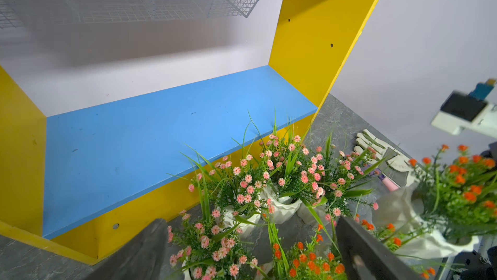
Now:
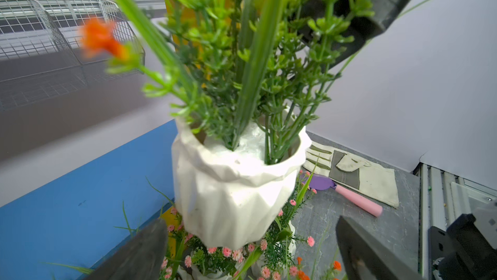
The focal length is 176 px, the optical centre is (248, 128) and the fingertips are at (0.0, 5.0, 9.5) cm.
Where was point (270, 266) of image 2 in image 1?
[341, 209]
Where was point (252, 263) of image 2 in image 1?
[323, 202]
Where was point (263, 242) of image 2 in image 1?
[335, 192]
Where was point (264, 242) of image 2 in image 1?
[339, 192]
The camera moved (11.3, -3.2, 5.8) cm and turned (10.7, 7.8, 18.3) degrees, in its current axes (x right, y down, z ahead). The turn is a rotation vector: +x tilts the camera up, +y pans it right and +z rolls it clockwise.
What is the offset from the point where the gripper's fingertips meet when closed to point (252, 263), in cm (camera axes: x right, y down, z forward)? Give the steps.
Same point in image 1: (323, 202)
Lens distortion: small
With the camera's turn undone = (323, 202) rotated by (-10.7, -7.8, -18.3) degrees = (326, 212)
Shift in x = 326 - 252 = 74 px
Pixels from centre = 326 - 248 = 78 px
Depth = (focal length * move right - pixels from centre * move ahead) / shift = (176 * 11.3 - 78 * 5.8) / 74 = (1988.8 - 452.4) / 74 = 1536.4 / 74 = 20.8 cm
Right of the camera: about 0.5 cm
Down from the camera: about 14.9 cm
Offset = (right, down, depth) - fingertips = (0.5, 14.9, 20.8) - (0.0, 5.0, 9.5) = (0.5, 9.9, 11.3) cm
Between the fingers? no
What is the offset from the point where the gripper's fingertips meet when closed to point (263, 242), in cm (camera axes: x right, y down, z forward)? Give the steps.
Same point in image 1: (335, 192)
Lens distortion: small
With the camera's turn undone = (335, 192) rotated by (-10.7, -7.8, -18.3) degrees = (333, 198)
Shift in x = 333 - 263 = 70 px
Pixels from centre = 333 - 248 = 85 px
Depth = (focal length * move right - pixels from centre * move ahead) / shift = (176 * 11.3 - 85 * 5.8) / 70 = (1988.8 - 493) / 70 = 1495.8 / 70 = 21.4 cm
Right of the camera: about 1.8 cm
Down from the camera: about 13.0 cm
Offset = (right, down, depth) - fingertips = (1.8, 13.0, 21.4) - (0.0, 5.0, 9.5) = (1.8, 8.0, 11.9) cm
Between the fingers? no
